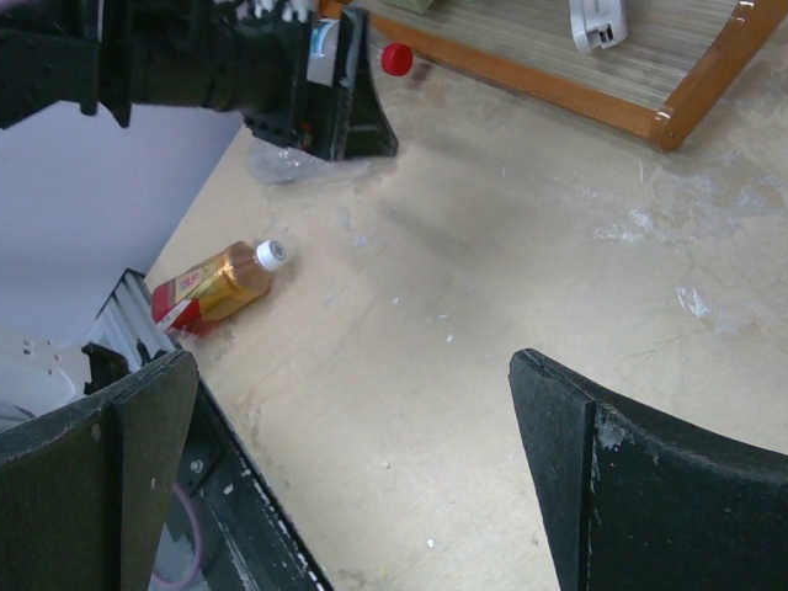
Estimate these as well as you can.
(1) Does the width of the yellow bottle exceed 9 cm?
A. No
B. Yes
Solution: A
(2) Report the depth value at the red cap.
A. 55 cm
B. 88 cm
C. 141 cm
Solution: A
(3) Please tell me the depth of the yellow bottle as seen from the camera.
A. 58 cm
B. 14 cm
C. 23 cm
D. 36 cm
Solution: A
